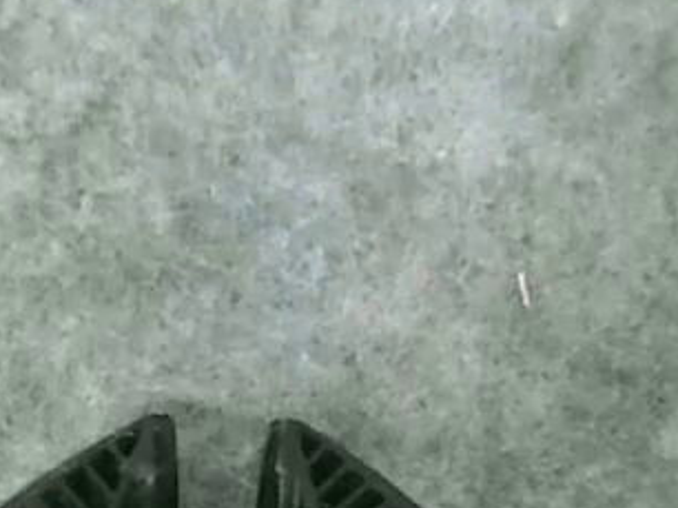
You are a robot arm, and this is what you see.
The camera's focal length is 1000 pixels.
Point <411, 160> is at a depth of 127 mm.
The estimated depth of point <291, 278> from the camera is 124 mm.
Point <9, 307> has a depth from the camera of 119 mm.
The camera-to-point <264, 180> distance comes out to 124 mm.
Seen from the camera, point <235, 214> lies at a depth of 123 mm.
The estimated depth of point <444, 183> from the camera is 127 mm.
